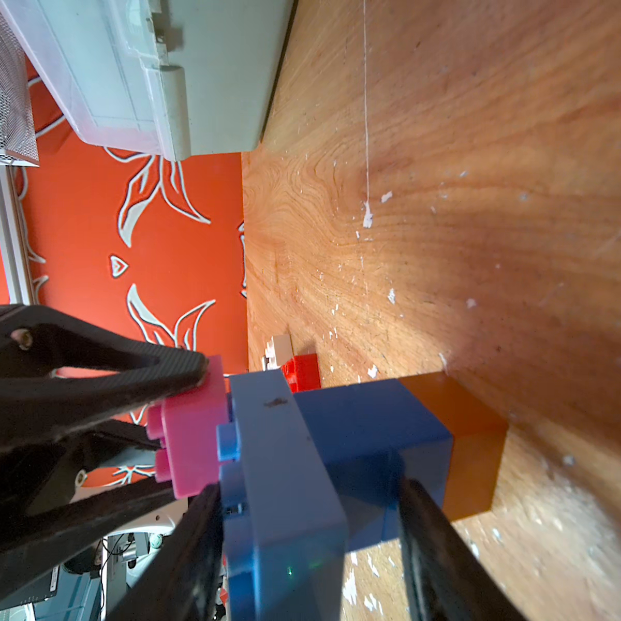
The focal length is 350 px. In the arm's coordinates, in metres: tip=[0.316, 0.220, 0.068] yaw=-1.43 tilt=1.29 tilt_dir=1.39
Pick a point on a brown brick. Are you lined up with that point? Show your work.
Brown brick: at (471, 445)
Going straight down, the gripper lands at: (362, 490)
Gap right in the image ≈ 0.006 m
Gap up in the image ≈ 0.012 m
Image right, in the arm's axes = (cos(yaw), sin(yaw)) = (cos(-1.43), sin(-1.43)) = (0.140, -0.990)
Image up, in the arm's axes = (-sin(yaw), cos(yaw)) = (0.990, 0.140)
Move = gap right × image right + gap up × image up = 0.006 × (0.140, -0.990) + 0.012 × (0.990, 0.140) = (0.013, -0.004) m
New position = tip + move = (0.316, 0.220) + (0.013, -0.004) = (0.329, 0.216) m
Length of the move = √(0.013² + (-0.004)²) = 0.014 m
Lined up (within 0.02 m)? 0.014 < 0.02, so yes
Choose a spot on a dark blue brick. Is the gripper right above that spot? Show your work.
Dark blue brick: at (364, 429)
Going straight down, the gripper lands at: (362, 490)
Gap right in the image ≈ -0.003 m
Gap up in the image ≈ 0.017 m
Image right, in the arm's axes = (cos(yaw), sin(yaw)) = (cos(-1.43), sin(-1.43)) = (0.140, -0.990)
Image up, in the arm's axes = (-sin(yaw), cos(yaw)) = (0.990, 0.140)
Move = gap right × image right + gap up × image up = -0.003 × (0.140, -0.990) + 0.017 × (0.990, 0.140) = (0.016, 0.005) m
New position = tip + move = (0.316, 0.220) + (0.016, 0.005) = (0.332, 0.225) m
Length of the move = √(0.016² + 0.005²) = 0.017 m
Lined up (within 0.02 m)? 0.017 < 0.02, so yes
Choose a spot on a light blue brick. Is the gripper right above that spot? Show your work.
Light blue brick: at (283, 484)
Going straight down, the gripper lands at: (362, 490)
Gap right in the image ≈ 0.013 m (as if seen from straight overhead; perspective puts the point's pixel left of the landing spot)
Gap up in the image ≈ 0.016 m
Image right, in the arm's axes = (cos(yaw), sin(yaw)) = (cos(-1.43), sin(-1.43)) = (0.140, -0.990)
Image up, in the arm's axes = (-sin(yaw), cos(yaw)) = (0.990, 0.140)
Move = gap right × image right + gap up × image up = 0.013 × (0.140, -0.990) + 0.016 × (0.990, 0.140) = (0.018, -0.011) m
New position = tip + move = (0.316, 0.220) + (0.018, -0.011) = (0.334, 0.209) m
Length of the move = √(0.018² + (-0.011)²) = 0.021 m
Lined up (within 0.02 m)? 0.021 ≥ 0.02, so no
